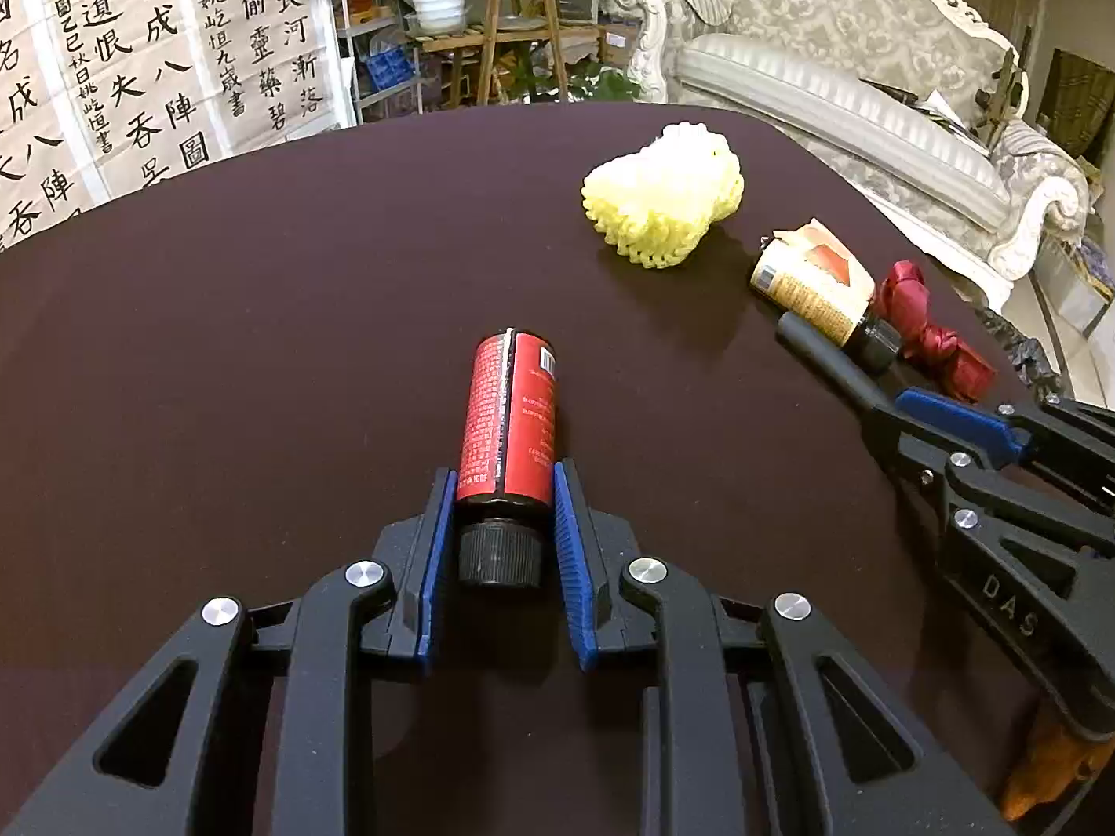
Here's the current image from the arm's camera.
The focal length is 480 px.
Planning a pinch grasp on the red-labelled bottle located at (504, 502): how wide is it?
2.3 centimeters
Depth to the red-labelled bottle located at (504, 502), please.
10.3 centimeters
